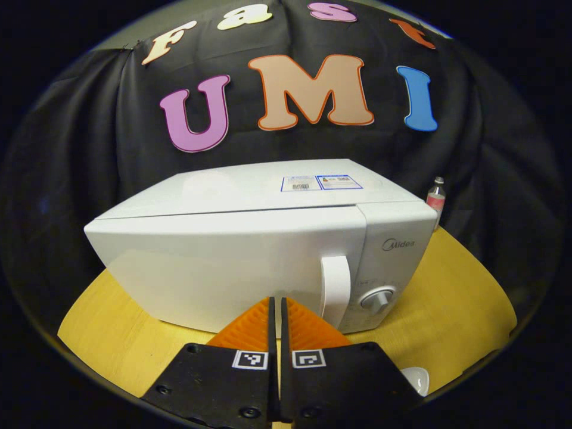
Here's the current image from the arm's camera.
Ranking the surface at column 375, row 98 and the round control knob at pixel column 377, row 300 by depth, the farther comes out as the surface at column 375, row 98.
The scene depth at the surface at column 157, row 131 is 52 cm.
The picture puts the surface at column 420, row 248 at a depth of 13 cm.
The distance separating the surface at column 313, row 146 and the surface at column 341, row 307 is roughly 50 cm.
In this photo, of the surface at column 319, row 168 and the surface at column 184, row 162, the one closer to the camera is the surface at column 319, row 168.
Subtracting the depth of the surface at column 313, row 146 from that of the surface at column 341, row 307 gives -40 cm.
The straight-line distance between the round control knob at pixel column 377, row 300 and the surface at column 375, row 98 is 59 cm.
